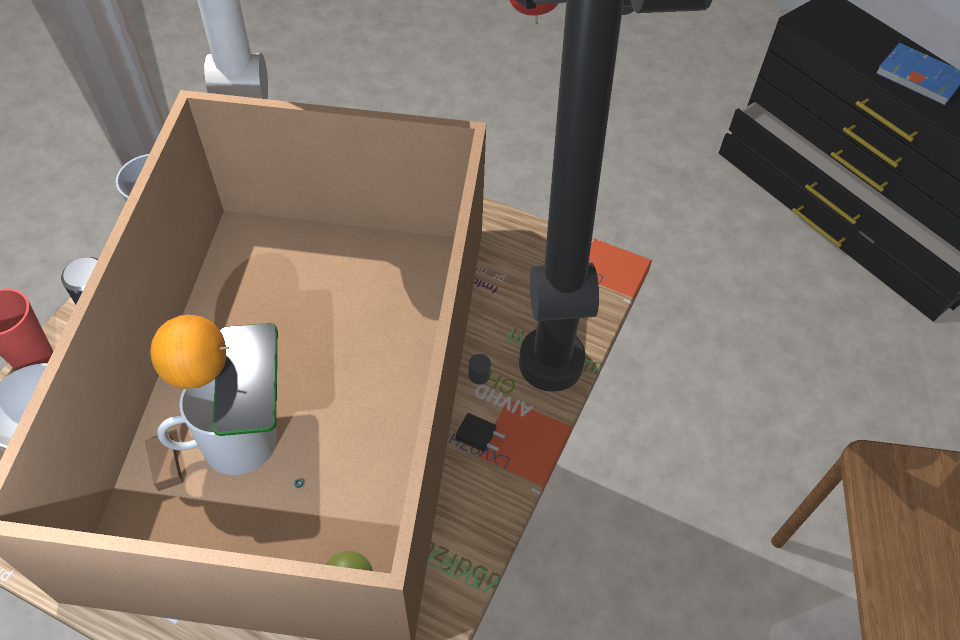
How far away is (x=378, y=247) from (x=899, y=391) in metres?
1.541

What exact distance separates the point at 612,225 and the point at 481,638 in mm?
1204

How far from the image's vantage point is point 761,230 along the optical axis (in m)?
2.470

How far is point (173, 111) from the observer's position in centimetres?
109.9

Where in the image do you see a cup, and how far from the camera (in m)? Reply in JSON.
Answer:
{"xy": [25, 335], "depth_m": 1.058}

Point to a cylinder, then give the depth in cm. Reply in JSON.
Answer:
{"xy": [479, 369], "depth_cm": 111.3}

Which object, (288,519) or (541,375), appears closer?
(288,519)

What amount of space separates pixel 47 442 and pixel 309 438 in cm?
30.6

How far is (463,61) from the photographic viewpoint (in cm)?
285.7

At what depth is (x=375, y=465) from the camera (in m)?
1.064

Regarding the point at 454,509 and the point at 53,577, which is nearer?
the point at 53,577

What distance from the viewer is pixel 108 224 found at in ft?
7.950

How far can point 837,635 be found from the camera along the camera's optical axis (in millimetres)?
1832

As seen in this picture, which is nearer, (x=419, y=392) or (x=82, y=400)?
(x=82, y=400)

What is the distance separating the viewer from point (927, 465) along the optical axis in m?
1.555

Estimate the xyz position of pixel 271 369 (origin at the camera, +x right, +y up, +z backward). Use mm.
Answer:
(-242, -57, -1003)

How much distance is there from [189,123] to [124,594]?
1.936 feet

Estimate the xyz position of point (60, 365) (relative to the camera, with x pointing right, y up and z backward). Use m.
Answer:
(-0.429, -0.047, -0.884)

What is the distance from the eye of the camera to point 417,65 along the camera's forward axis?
284.0cm
